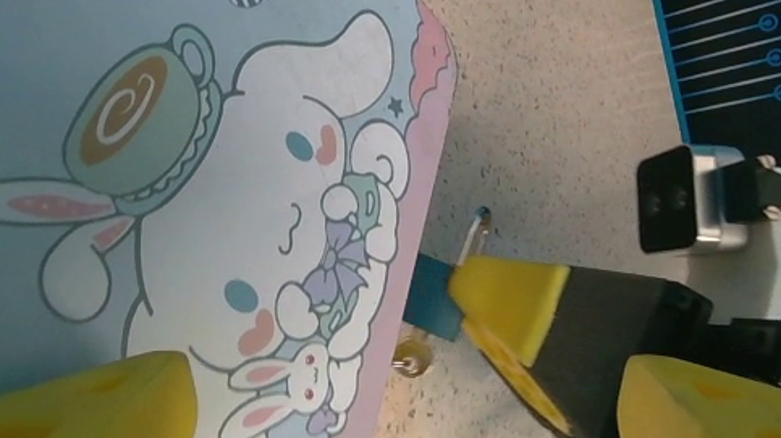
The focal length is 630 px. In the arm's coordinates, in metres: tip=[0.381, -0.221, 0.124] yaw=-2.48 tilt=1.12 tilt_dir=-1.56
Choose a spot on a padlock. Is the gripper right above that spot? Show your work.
Padlock: at (432, 293)
Spot straight below the gripper: (246, 381)
Offset right in the image: about 0.101 m
Offset up in the image: about 0.027 m
Image right, in the arm's axes = (cos(yaw), sin(yaw)) = (cos(-2.48), sin(-2.48)) = (-0.789, -0.614)
Image up, in the arm's axes = (-sin(yaw), cos(yaw)) = (0.614, -0.789)
Move = offset right * image right + offset up * image up = 0.101 * (-0.789, -0.614) + 0.027 * (0.614, -0.789) = (-0.063, -0.083) m
Goal = tip + move = (0.381, -0.221) + (-0.063, -0.083) = (0.318, -0.304) m
Distance to move = sqrt((-0.063)^2 + (-0.083)^2) = 0.104 m
Lined up (within 0.02 m)? 0.104 >= 0.02, so no
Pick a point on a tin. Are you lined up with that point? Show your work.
Tin: at (123, 12)
Spot straight below the gripper: (246, 381)
Offset right in the image: about -0.034 m
Offset up in the image: about 0.061 m
Image right, in the arm's axes = (cos(yaw), sin(yaw)) = (cos(-2.48), sin(-2.48)) = (-0.789, -0.614)
Image up, in the arm's axes = (-sin(yaw), cos(yaw)) = (0.614, -0.789)
Move = offset right * image right + offset up * image up = -0.034 * (-0.789, -0.614) + 0.061 * (0.614, -0.789) = (0.064, -0.027) m
Goal = tip + move = (0.381, -0.221) + (0.064, -0.027) = (0.445, -0.248) m
Distance to move = sqrt(0.064^2 + (-0.027)^2) = 0.069 m
Lined up (within 0.02 m)? 0.069 >= 0.02, so no
